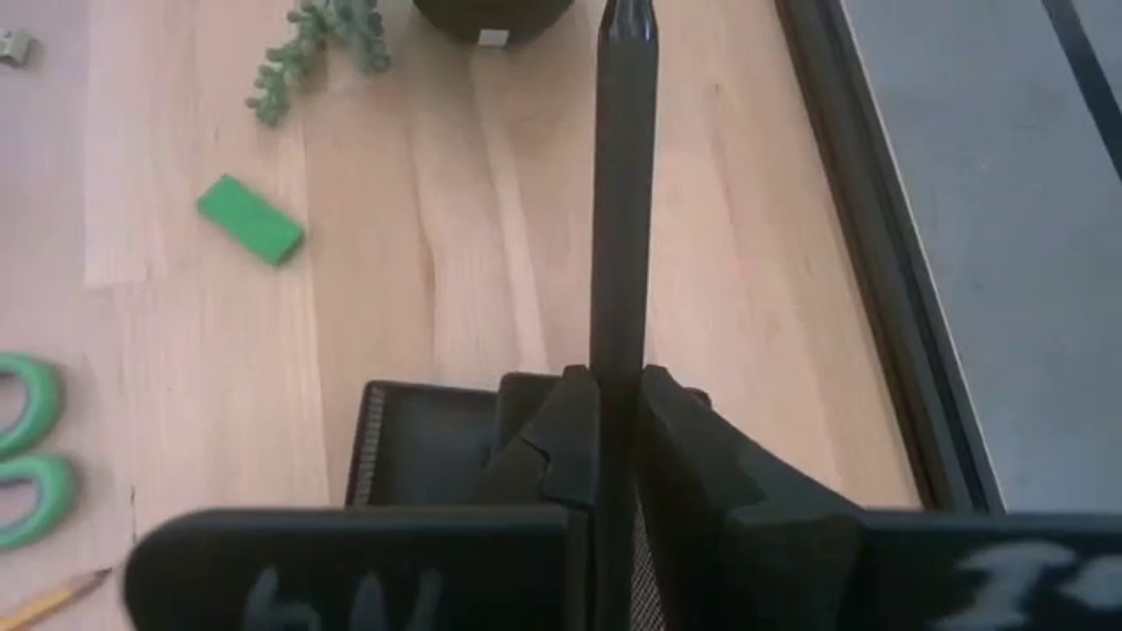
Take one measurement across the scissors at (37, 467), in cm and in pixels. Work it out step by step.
True size ≈ 6.7 cm
Edge pixels: (37, 360), (37, 538)
Apparent size = 538 - 360 = 178 px
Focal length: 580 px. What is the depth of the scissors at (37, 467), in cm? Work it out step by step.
Depth = focal length · true size / apparent size = 580 · 6.7 / 178 = 21.8 cm
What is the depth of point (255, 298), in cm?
24.0
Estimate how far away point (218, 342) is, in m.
0.235
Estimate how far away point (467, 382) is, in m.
0.236
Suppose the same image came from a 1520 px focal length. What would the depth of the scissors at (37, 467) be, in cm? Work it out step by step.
Depth = focal length · true size / apparent size = 1520 · 6.7 / 178 = 57.2 cm
